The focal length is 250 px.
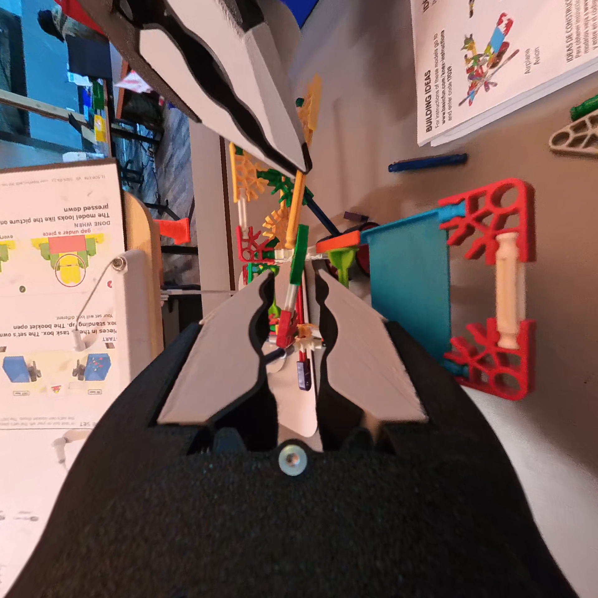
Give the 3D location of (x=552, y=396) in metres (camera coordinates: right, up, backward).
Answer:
(0.141, -0.055, -0.140)

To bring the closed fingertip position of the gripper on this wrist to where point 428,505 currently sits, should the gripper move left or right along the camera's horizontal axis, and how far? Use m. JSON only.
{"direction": "right", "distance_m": 0.023}

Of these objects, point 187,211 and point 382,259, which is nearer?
point 382,259

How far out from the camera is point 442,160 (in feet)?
0.559

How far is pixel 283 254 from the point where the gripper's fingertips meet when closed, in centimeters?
2.6

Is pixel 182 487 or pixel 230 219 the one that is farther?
pixel 230 219

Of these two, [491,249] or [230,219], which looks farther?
[230,219]

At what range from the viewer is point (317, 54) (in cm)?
26.1

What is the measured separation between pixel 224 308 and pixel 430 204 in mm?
168

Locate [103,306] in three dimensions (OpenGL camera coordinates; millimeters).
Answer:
(-175, -6, -224)

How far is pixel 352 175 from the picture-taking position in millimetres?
235

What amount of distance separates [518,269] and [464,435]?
51 mm

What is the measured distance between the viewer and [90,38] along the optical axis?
77.41 inches

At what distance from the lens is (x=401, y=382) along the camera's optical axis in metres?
0.072

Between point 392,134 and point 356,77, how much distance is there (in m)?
0.074

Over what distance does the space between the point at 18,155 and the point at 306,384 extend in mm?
7438

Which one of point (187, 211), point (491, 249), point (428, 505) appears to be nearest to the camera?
point (428, 505)

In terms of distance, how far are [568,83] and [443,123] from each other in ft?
0.186

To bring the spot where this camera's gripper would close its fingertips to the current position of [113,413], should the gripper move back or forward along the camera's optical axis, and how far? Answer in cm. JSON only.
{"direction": "back", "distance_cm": 8.8}

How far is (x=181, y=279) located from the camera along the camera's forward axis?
3508 millimetres

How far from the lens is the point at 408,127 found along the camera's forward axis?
0.193 m

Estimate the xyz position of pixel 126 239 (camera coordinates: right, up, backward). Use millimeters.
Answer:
(-153, 53, -223)

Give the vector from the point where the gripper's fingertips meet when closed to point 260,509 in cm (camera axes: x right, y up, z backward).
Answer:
(-0.7, -5.3, 10.7)

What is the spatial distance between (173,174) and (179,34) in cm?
414.8

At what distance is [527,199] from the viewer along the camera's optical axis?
70mm

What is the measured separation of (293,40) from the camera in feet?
0.447

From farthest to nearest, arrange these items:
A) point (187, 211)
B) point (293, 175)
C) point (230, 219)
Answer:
1. point (187, 211)
2. point (230, 219)
3. point (293, 175)
